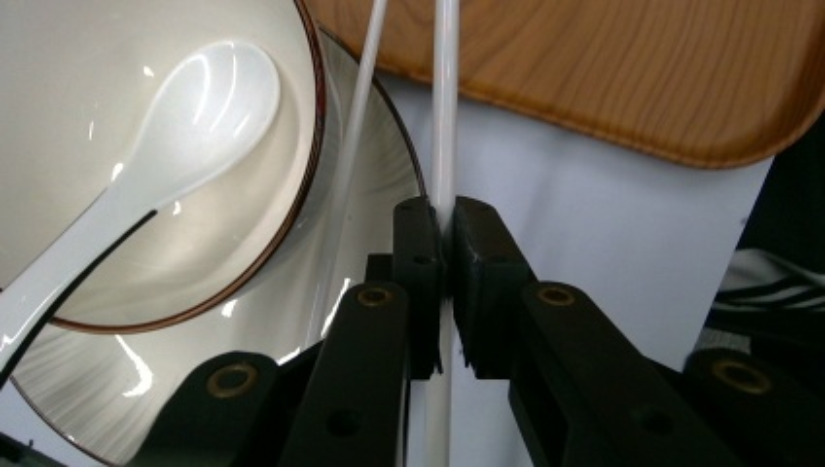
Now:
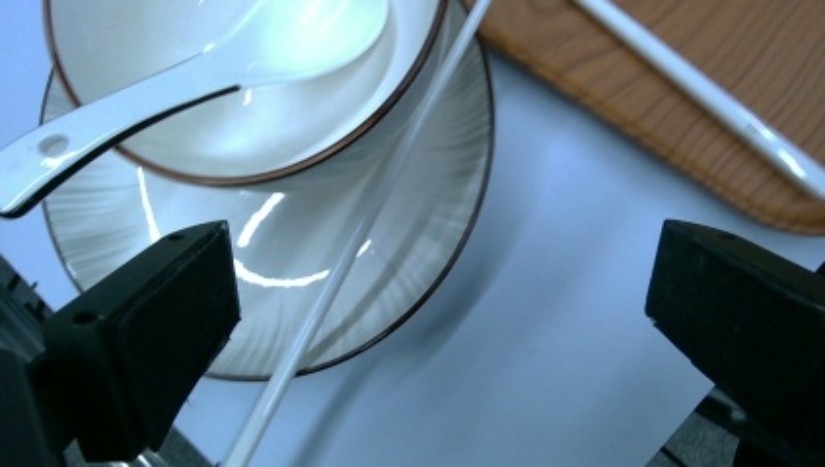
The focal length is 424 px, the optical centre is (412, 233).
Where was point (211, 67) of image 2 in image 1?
[122, 199]
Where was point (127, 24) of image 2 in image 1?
[23, 180]
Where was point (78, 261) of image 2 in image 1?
[63, 415]
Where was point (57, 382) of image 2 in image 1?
on the gripper
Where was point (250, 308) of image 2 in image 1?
hidden
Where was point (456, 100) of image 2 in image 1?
[375, 142]
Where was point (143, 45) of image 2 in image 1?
[47, 194]
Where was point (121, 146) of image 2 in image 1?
[57, 316]
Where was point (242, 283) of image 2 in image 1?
hidden
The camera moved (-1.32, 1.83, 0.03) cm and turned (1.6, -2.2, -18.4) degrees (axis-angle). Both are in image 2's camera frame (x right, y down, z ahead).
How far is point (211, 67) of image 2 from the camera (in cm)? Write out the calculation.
Same point in image 1: (122, 199)
Lens distortion: small
Corrected for the turn = (122, 199) rotated by (-1.6, 2.2, 18.4) degrees = (169, 127)
Disparity in y = 127 − 67 = 60 px
Pixels from centre = 127 − 233 = -106 px
Depth = (focal length × move down − pixels from centre × move ahead) / disparity = (424 × 1.83 − (-106) × 0.03) / 60 = (775.92 − (-3.18)) / 60 = 779.1 / 60 = 13.0 cm
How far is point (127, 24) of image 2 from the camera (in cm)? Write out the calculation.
Same point in image 1: (23, 180)
Lens distortion: small
Corrected for the turn = (23, 180) rotated by (-1.6, 2.2, 18.4) degrees = (87, 81)
Disparity in y = 81 − 24 = 57 px
Pixels from centre = 81 − 233 = -152 px
Depth = (focal length × move down − pixels from centre × move ahead) / disparity = (424 × 1.83 − (-152) × 0.03) / 57 = (775.92 − (-4.56)) / 57 = 780.48 / 57 = 13.7 cm
